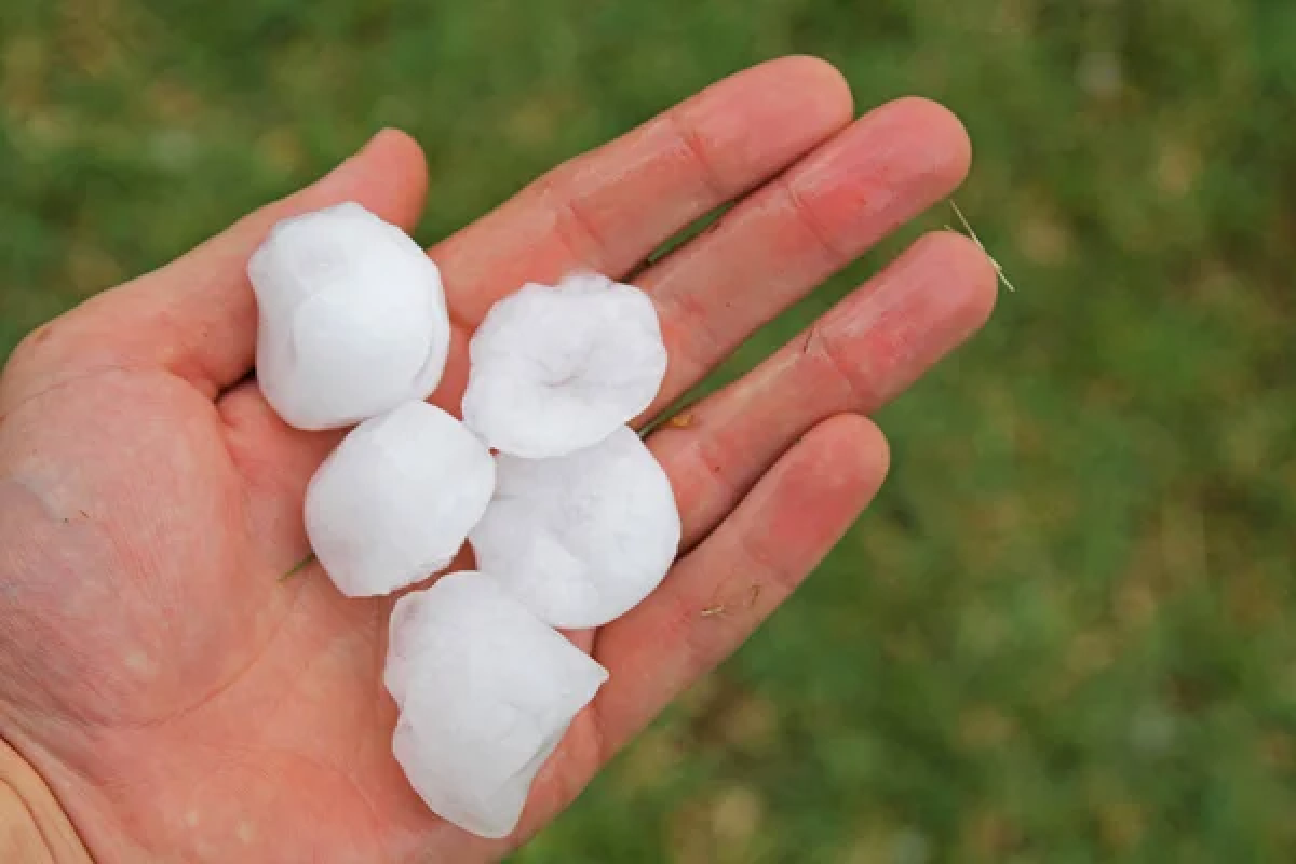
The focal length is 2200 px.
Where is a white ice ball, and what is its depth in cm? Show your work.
Position in the image: (480, 698)
Opposite edges: (471, 573), (489, 837)
Apparent span = √((489 - 471)² + (837 - 573)²) = 265 px
True span ≈ 3.9 cm
Depth = focal length × true span / apparent span = 2200 × 3.9 / 265 = 32.4 cm
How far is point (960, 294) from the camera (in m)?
0.35
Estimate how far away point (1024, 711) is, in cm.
40.8
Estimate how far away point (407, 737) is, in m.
0.32
